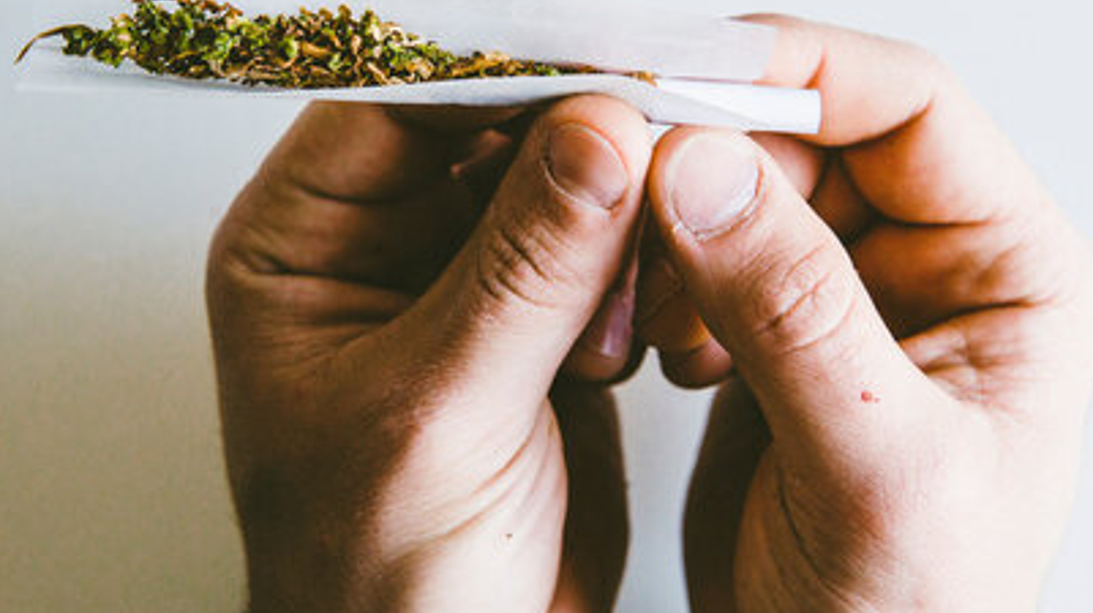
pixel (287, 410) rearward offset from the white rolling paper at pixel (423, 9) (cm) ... 2.5
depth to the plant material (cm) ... 15.0
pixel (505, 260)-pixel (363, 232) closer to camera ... pixel (505, 260)
